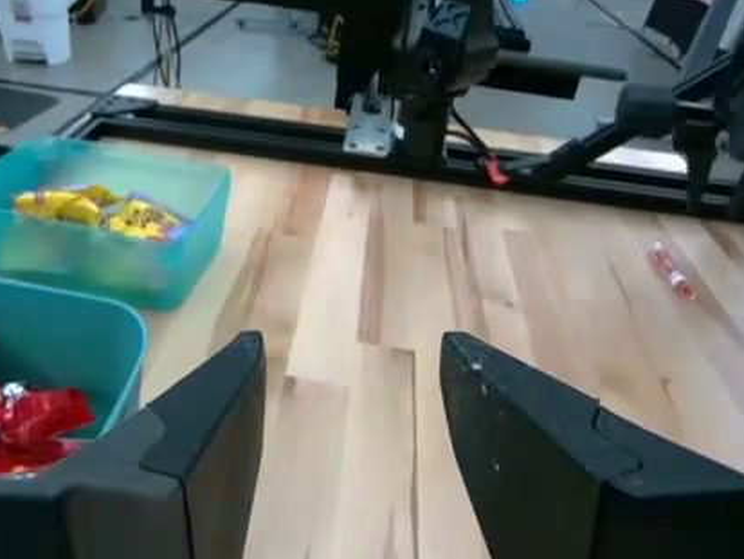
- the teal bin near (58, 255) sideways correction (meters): left: 0.19
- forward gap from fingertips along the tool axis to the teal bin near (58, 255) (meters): 0.30
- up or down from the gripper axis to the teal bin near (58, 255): down
